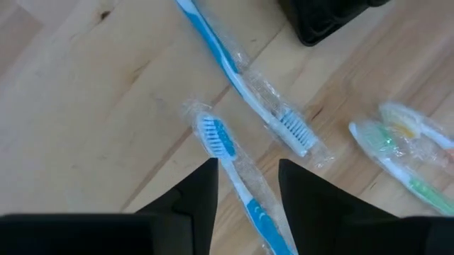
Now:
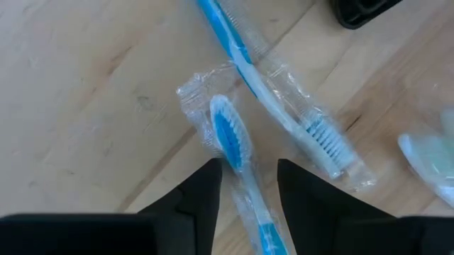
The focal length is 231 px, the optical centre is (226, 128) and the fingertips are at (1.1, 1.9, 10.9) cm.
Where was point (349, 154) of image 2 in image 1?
[313, 138]
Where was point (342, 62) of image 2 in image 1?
[303, 71]
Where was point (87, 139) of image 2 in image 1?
[116, 131]
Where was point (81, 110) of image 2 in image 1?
[112, 110]
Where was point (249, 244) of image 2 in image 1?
[242, 212]
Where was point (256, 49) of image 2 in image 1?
[241, 63]
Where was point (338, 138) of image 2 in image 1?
[304, 126]
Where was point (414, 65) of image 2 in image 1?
[356, 71]
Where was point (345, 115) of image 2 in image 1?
[308, 109]
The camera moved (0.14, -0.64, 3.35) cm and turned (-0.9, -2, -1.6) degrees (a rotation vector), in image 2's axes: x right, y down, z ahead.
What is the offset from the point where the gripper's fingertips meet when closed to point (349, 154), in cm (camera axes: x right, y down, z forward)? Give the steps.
Same point in image 1: (313, 138)
Lens distortion: small
Corrected for the turn = (313, 138) rotated by (0.9, 2, 1.6) degrees = (322, 137)
Shift in x = 322 − 349 = -27 px
Pixels from centre = 322 − 226 = 96 px
Depth = (focal length × move right − pixels from centre × move ahead) ÷ shift = (231 × 0.14 − 96 × 3.35) ÷ (-27) = (32.34 − 321.6) ÷ (-27) = -289.26 ÷ (-27) = 10.7 cm
Right of the camera = (x − centre x) × depth ÷ focal length = (349 − 226) × 10.7 ÷ 231 = 5.7 cm
Down from the camera = (y − centre y) × depth ÷ focal length = (154 − 128) × 10.7 ÷ 231 = 1.2 cm
From the fingertips = (right, down, depth) − fingertips = (5.7, 1.2, 10.7) − (1.1, 1.9, 10.9) = (4.6, -0.7, -0.2) cm
Would the fingertips close on that exact spot? maybe
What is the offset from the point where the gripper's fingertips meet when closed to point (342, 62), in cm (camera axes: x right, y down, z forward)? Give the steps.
Same point in image 1: (303, 71)
Lens distortion: small
Corrected for the turn = (303, 71) rotated by (0.9, 2, 1.6) degrees = (314, 69)
Shift in x = 314 − 342 = -28 px
Pixels from centre = 314 − 226 = 88 px
Depth = (focal length × move right − pixels from centre × move ahead) ÷ shift = (231 × 0.14 − 88 × 3.35) ÷ (-28) = (32.34 − 294.8) ÷ (-28) = -262.46 ÷ (-28) = 9.4 cm
Right of the camera = (x − centre x) × depth ÷ focal length = (342 − 226) × 9.4 ÷ 231 = 4.7 cm
Down from the camera = (y − centre y) × depth ÷ focal length = (62 − 128) × 9.4 ÷ 231 = -2.7 cm
From the fingertips = (right, down, depth) − fingertips = (4.7, -2.7, 9.4) − (1.1, 1.9, 10.9) = (3.6, -4.6, -1.5) cm
Would the fingertips close on that exact spot? no
